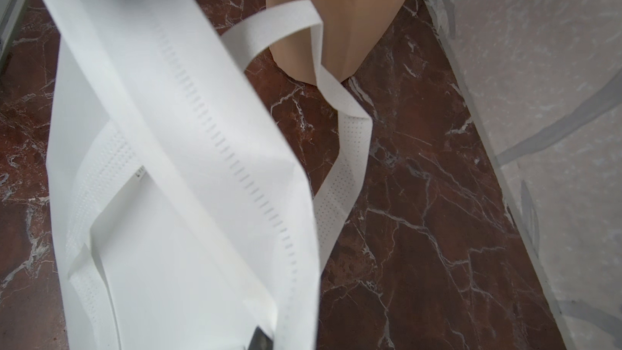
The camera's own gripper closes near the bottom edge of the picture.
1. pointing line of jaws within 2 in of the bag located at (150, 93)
No.
